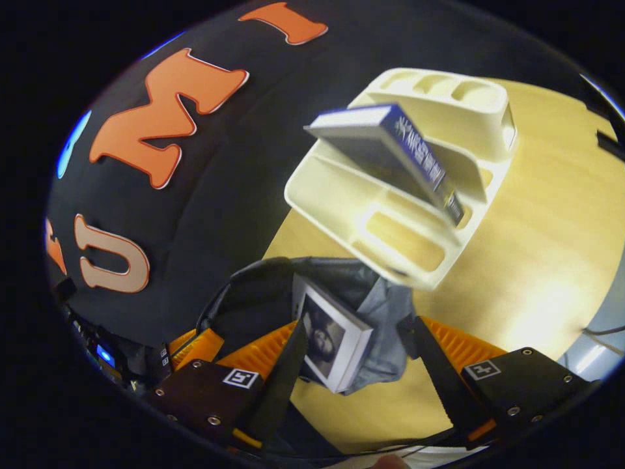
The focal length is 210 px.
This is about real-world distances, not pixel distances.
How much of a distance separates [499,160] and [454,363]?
32.2 cm

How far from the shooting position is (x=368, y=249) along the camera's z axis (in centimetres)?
36.2

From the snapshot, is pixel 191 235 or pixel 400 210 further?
pixel 191 235

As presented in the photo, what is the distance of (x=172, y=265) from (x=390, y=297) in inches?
25.18

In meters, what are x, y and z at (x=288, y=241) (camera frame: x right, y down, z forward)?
(-0.070, 0.025, 0.610)

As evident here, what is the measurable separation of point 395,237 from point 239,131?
0.442 metres

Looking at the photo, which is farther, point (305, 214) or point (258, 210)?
point (258, 210)

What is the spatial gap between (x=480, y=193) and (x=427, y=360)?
242 mm

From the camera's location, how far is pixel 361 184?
1.159ft

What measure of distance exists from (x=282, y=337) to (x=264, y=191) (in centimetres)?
51.3

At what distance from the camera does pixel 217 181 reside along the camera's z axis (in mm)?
480

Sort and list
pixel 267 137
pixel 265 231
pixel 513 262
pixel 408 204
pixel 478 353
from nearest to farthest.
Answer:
pixel 478 353
pixel 513 262
pixel 408 204
pixel 267 137
pixel 265 231

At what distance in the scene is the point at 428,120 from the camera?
24.4 centimetres

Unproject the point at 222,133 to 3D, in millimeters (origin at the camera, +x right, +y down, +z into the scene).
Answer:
(-222, -265, 406)

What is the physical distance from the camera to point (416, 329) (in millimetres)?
117

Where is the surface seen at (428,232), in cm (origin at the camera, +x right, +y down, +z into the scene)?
(17.7, -0.5, 28.4)

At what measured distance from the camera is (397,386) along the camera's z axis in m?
0.221

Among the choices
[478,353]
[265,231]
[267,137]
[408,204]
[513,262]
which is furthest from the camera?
[265,231]

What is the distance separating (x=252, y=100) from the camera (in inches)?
15.18

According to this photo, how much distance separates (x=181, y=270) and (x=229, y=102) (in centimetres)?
56.8

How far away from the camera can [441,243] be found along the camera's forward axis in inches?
10.23

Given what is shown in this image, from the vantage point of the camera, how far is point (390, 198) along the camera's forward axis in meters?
0.356

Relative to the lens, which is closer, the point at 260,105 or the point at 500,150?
the point at 500,150
